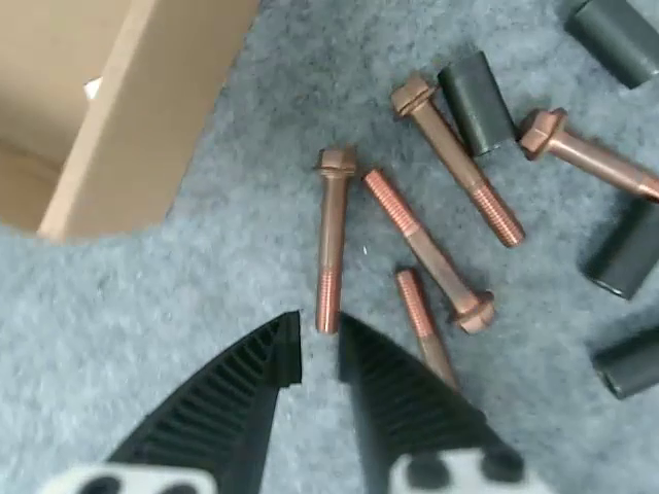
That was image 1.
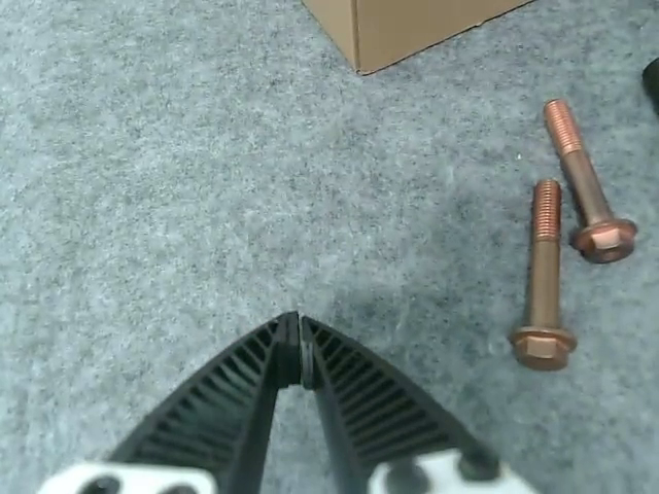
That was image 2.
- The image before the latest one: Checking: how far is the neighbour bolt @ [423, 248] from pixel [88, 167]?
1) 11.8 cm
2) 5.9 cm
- 1
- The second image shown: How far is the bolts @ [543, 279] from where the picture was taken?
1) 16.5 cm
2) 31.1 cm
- 1
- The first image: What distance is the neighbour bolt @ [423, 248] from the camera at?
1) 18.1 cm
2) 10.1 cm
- 1
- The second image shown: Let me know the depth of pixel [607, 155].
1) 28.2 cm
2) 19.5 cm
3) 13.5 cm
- 2
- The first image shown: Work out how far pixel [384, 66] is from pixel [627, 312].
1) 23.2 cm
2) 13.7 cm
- 2
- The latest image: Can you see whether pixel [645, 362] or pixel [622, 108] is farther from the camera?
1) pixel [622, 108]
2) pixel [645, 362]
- 1
